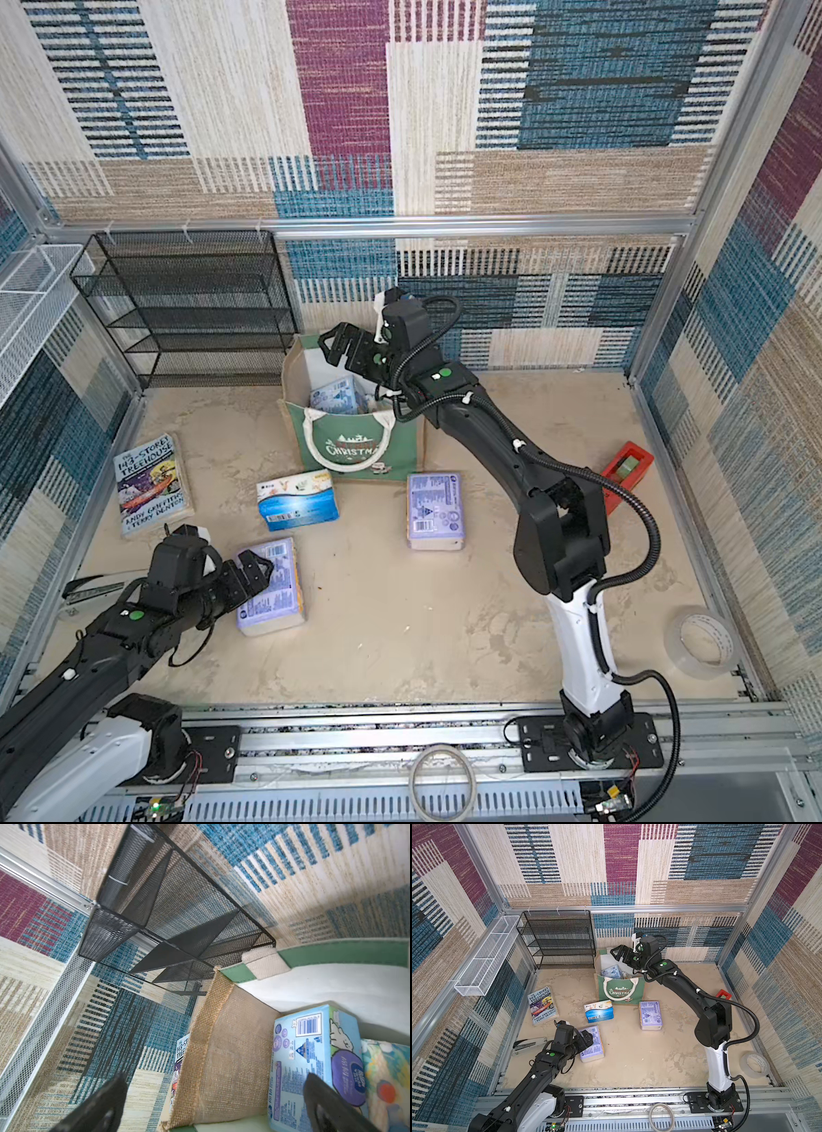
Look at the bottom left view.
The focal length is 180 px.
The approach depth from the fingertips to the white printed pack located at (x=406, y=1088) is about 54 millimeters.
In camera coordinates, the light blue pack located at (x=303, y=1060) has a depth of 223 millimeters.
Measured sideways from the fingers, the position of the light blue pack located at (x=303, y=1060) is 107 millimeters to the right.
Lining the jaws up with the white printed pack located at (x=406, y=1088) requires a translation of 185 millimeters to the right and 76 millimeters down.
